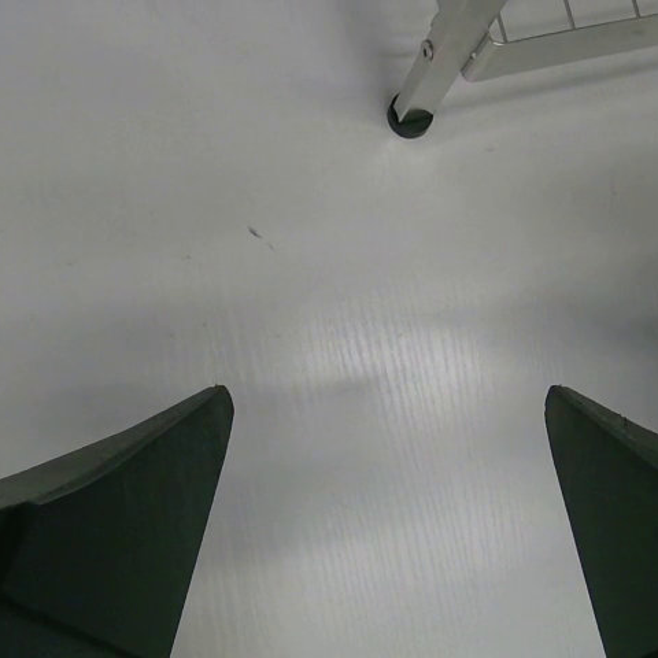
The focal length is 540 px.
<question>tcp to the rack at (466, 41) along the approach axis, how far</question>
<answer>14.3 cm</answer>
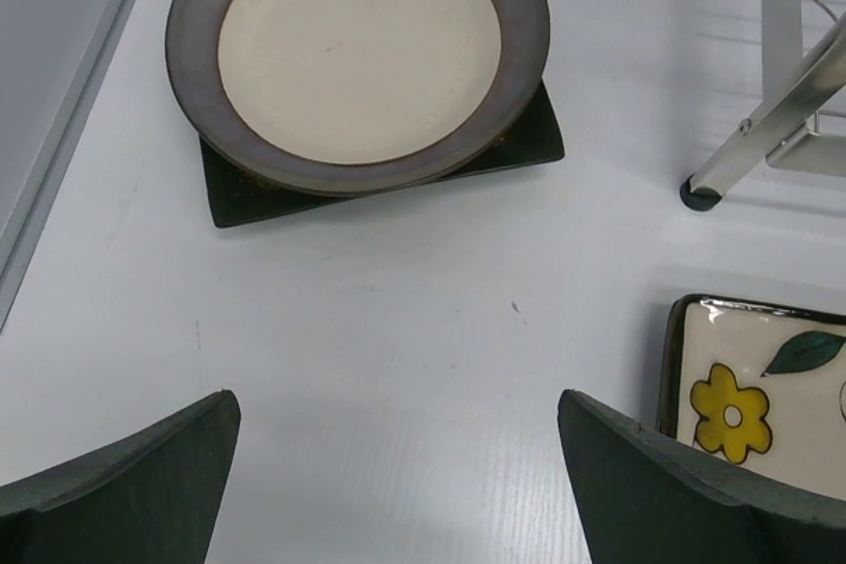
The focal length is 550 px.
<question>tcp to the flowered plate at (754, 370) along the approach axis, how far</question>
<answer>8.5 cm</answer>
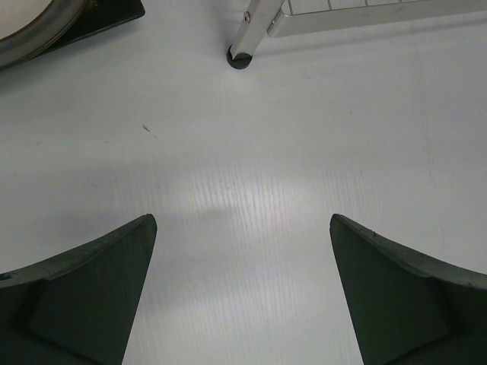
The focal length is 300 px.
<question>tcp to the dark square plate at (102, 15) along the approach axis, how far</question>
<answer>17.1 cm</answer>
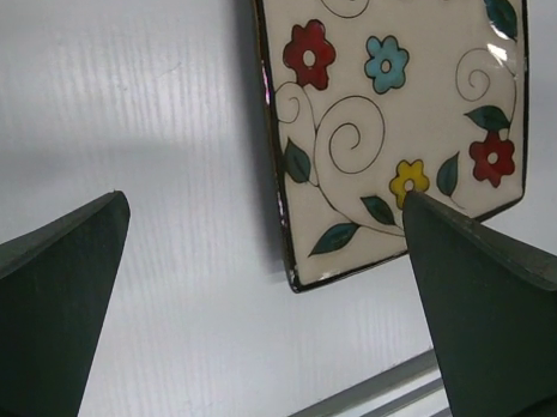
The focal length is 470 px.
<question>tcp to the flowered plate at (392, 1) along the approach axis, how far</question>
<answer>16.3 cm</answer>
